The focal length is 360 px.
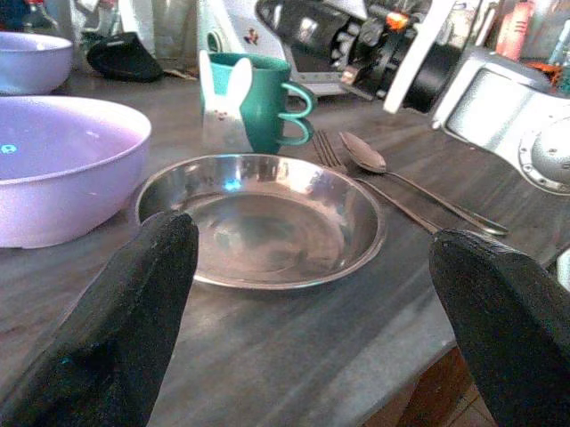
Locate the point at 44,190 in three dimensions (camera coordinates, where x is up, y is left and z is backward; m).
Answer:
(0.009, 0.108, -0.161)

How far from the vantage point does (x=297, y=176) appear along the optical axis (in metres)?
0.285

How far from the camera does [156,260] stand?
7.2 cm

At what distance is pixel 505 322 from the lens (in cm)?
7.0

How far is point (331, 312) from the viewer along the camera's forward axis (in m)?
0.202

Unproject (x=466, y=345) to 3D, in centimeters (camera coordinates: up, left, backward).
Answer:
(-3.1, -4.1, -8.3)

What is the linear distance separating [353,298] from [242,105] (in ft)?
0.565

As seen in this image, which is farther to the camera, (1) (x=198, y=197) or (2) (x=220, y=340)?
(1) (x=198, y=197)

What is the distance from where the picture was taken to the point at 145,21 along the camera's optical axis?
0.609 m

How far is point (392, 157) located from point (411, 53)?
21.6 centimetres

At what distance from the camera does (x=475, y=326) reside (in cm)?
8.0

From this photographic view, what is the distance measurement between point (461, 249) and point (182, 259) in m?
0.067

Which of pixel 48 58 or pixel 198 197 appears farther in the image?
pixel 48 58

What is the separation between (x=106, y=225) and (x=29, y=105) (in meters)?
0.102

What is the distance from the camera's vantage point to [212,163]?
10.65 inches

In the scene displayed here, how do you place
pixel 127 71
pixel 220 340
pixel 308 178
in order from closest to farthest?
pixel 220 340 → pixel 308 178 → pixel 127 71

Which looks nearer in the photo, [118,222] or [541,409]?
[541,409]

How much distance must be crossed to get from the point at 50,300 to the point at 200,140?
0.800ft

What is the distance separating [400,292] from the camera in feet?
0.736

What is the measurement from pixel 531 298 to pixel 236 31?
0.514 m

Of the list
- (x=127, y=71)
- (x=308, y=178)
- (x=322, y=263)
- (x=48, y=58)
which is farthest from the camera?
(x=127, y=71)

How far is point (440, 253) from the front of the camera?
0.311 feet

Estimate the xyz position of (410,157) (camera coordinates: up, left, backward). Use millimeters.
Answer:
(66, -148, -435)
